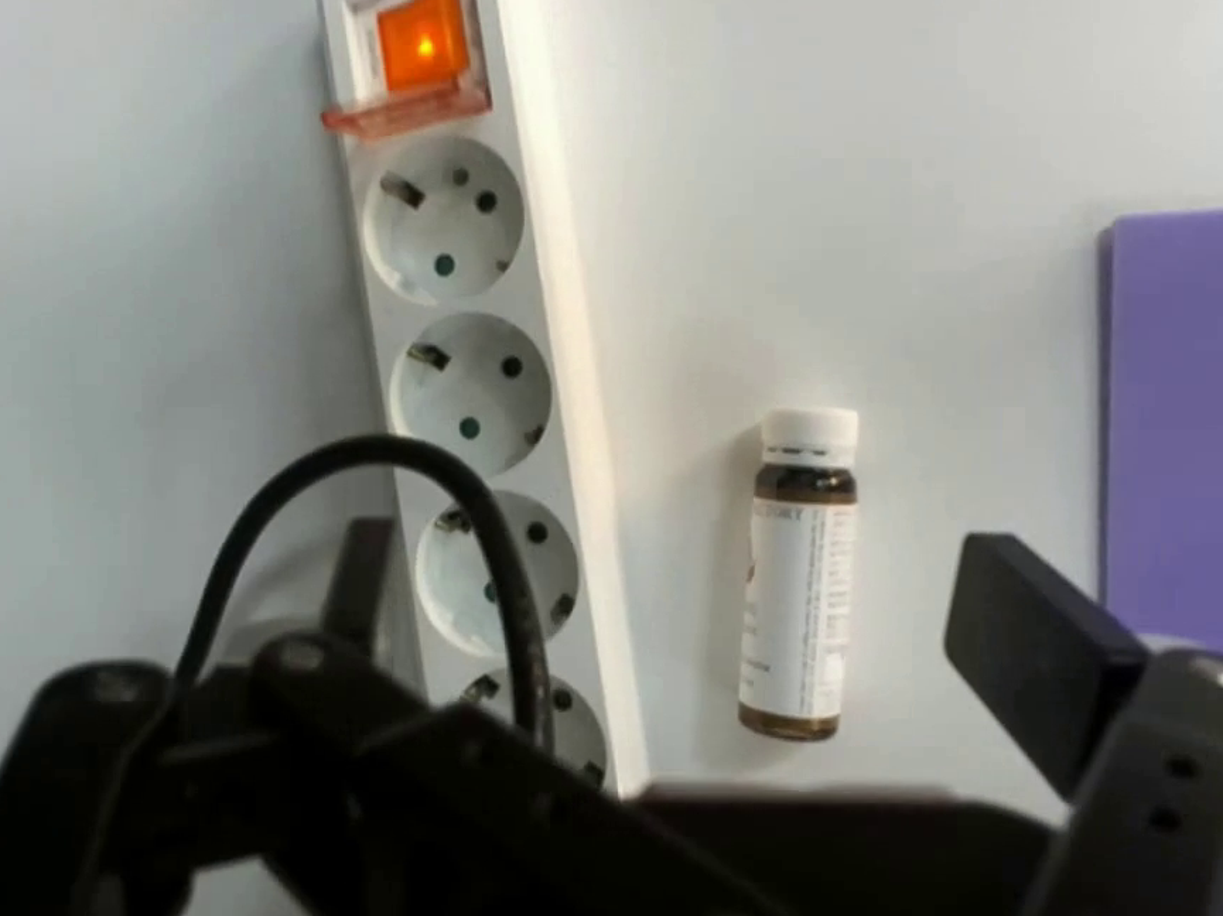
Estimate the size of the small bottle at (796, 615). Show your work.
Actual span ~ 7.9 cm
Endpoints: (788, 740), (811, 410)
Span in pixels = sqrt((811 - 788)**2 + (740 - 410)**2) = 331 px
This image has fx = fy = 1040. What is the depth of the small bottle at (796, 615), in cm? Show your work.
Distance = focal length * actual span / span in pixels = 1040 * 7.9 / 331 = 24.8 cm
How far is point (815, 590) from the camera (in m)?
0.245
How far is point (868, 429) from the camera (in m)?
0.259
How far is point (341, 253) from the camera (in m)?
0.299
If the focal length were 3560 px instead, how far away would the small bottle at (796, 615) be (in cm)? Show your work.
Distance = focal length * actual span / span in pixels = 3560 * 7.9 / 331 = 85.0 cm
